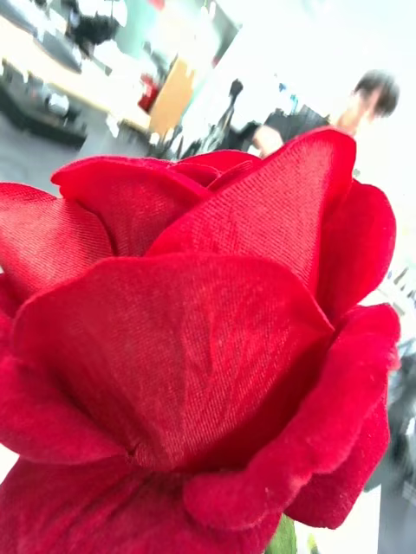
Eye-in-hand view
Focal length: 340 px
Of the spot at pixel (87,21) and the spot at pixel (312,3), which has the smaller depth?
The spot at pixel (87,21).
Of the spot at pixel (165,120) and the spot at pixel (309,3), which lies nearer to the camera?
The spot at pixel (309,3).
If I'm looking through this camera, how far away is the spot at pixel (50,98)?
3.08m.
